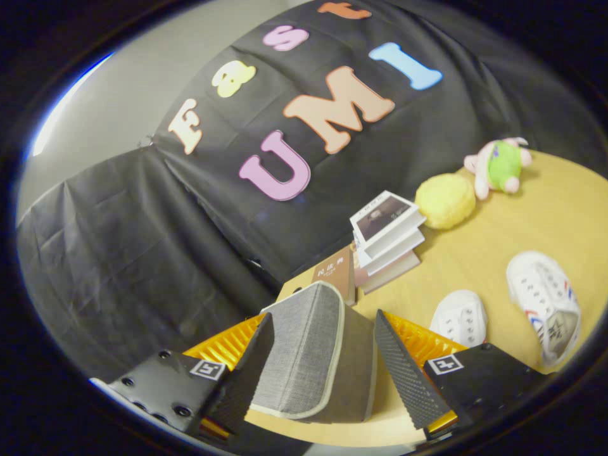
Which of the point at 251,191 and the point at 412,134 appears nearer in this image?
the point at 412,134

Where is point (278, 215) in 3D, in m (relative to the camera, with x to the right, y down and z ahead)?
(-0.126, -0.071, 1.037)

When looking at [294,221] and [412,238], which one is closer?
[412,238]

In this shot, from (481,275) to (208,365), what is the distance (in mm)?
414

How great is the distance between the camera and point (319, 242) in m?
1.025

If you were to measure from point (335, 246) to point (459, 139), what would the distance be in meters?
0.803

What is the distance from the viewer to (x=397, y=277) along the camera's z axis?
1.459 feet

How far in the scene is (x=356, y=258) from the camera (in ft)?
1.986

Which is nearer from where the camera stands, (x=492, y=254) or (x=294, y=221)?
(x=492, y=254)

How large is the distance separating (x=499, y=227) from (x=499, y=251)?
0.257 feet

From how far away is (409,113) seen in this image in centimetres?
60.6

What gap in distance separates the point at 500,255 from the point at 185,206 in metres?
1.308

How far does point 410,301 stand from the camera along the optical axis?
0.356 metres

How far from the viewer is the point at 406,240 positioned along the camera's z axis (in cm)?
43.0

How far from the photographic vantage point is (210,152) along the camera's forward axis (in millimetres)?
1004

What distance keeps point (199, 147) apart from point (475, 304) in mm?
1345

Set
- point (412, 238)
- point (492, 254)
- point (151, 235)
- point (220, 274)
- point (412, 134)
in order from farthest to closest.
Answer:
point (220, 274)
point (151, 235)
point (412, 134)
point (412, 238)
point (492, 254)

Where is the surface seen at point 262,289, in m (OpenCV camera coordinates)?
(-0.230, 0.377, 1.062)

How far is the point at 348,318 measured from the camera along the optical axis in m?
0.316

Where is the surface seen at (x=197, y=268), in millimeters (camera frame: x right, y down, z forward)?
(-528, 220, 907)

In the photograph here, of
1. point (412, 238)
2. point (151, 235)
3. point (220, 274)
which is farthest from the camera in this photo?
point (220, 274)

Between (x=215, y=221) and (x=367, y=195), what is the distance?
83.2 cm

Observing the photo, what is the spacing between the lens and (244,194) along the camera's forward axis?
1062 millimetres
